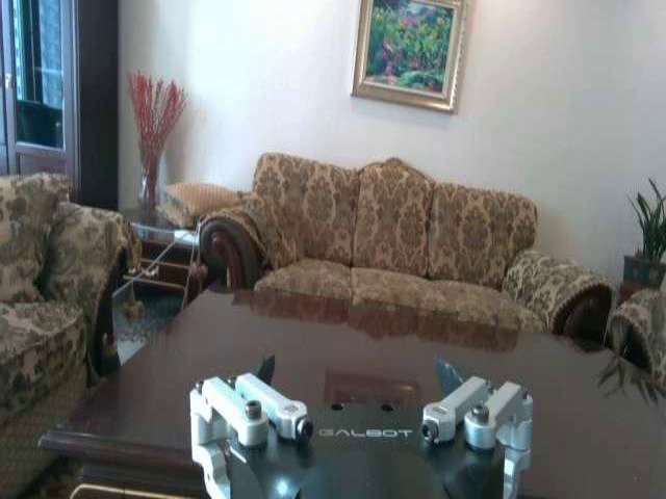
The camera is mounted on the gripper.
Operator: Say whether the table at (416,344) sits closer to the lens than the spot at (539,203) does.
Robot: Yes
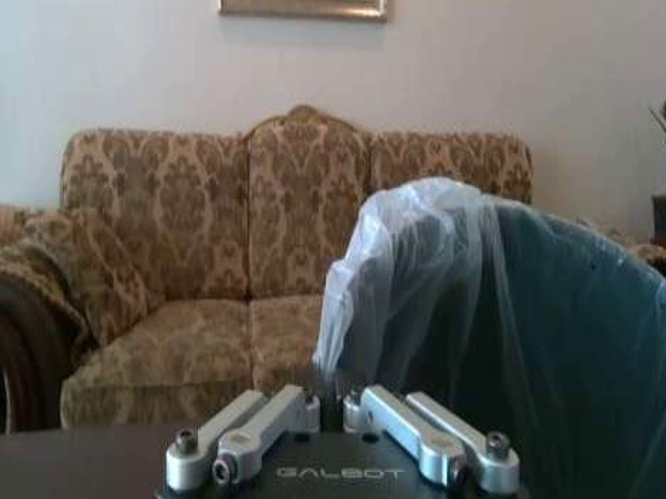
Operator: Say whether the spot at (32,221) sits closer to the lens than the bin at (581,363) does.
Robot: No
